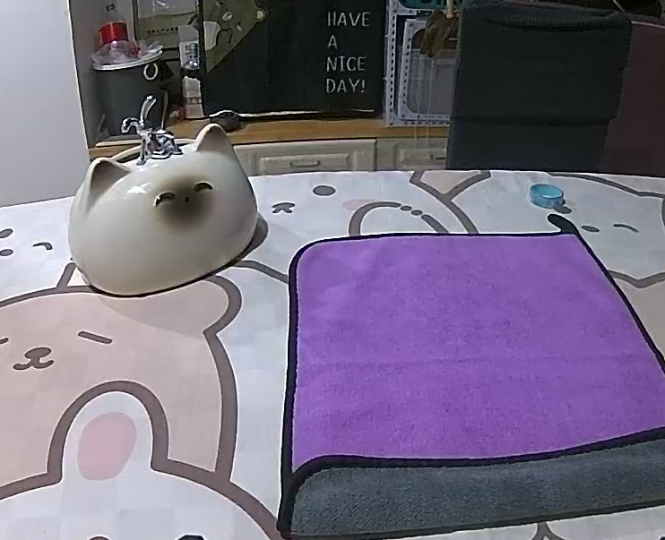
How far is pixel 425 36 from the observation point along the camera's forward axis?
6.897 ft

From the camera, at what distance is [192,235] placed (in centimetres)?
57.4

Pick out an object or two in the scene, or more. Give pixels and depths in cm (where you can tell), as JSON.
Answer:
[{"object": "small blue ring", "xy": [546, 193]}, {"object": "white cat-shaped ceramic bowl", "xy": [165, 227], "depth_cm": 55.9}, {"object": "dark chair", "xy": [537, 93], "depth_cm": 134.0}]

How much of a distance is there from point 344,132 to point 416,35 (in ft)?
1.35

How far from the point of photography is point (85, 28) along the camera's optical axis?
2.10m

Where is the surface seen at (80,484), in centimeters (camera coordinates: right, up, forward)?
(-17.0, -13.3, 40.2)

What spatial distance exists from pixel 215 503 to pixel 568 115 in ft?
4.09

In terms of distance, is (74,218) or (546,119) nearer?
(74,218)

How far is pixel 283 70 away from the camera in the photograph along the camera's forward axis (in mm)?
2223

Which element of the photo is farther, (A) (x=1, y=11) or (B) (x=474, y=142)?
(A) (x=1, y=11)

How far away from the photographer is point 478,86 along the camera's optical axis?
51.87 inches

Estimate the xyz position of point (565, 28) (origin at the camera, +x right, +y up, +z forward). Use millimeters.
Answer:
(456, 517, 1266)

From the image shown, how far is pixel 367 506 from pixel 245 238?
32.0 centimetres

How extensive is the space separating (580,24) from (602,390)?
1053mm

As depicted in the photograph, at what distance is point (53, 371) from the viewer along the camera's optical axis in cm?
50.0

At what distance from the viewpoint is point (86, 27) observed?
6.926 feet

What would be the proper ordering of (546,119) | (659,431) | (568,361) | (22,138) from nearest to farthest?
(659,431), (568,361), (546,119), (22,138)

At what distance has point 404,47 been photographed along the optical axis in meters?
2.13
